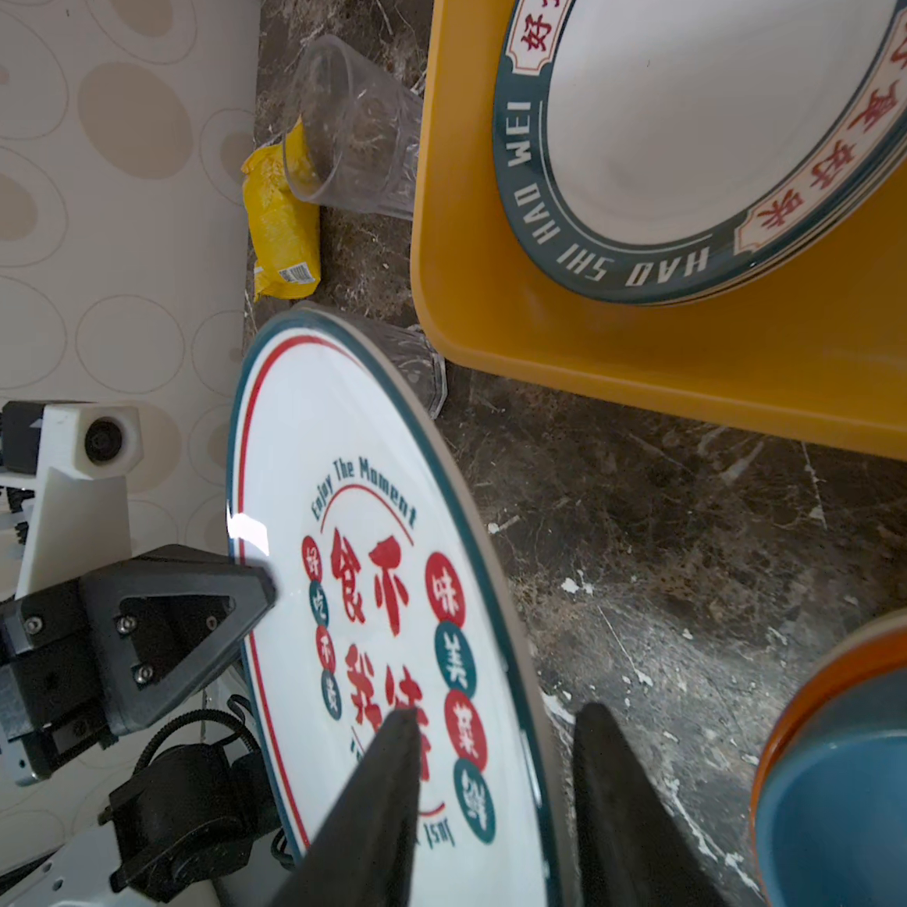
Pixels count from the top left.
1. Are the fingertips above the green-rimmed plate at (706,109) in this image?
no
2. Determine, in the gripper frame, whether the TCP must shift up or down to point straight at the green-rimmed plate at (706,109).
up
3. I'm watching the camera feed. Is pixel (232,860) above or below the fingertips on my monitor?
below
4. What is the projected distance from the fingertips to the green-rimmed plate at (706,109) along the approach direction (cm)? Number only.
18.1
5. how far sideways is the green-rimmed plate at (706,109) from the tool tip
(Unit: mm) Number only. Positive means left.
-87
